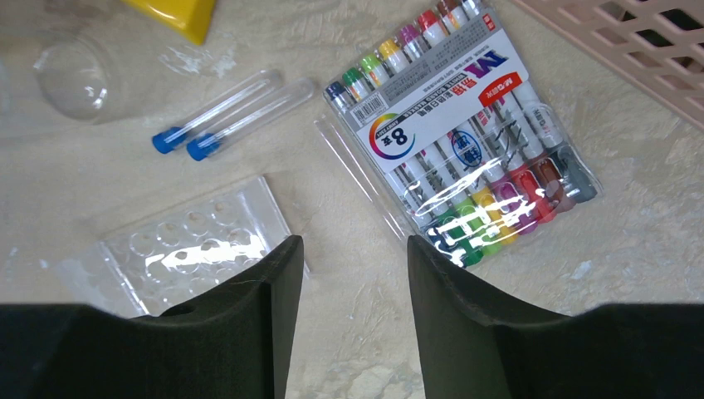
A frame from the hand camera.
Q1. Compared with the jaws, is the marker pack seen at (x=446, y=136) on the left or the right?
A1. Right.

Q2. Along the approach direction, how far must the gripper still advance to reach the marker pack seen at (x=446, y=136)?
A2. 7.5 centimeters.

